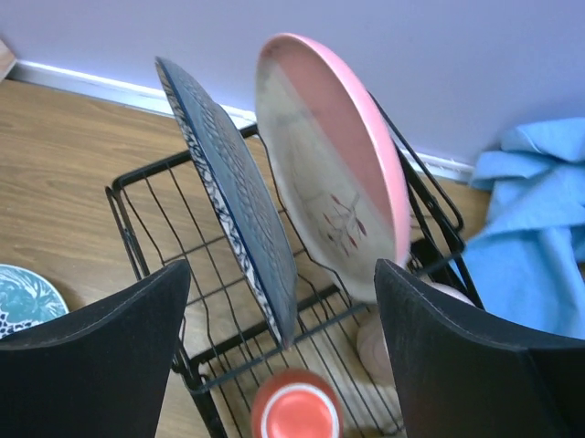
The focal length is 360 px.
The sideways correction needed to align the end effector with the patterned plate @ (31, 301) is 28.4 cm left.
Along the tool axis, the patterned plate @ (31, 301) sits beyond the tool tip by 10.5 cm.
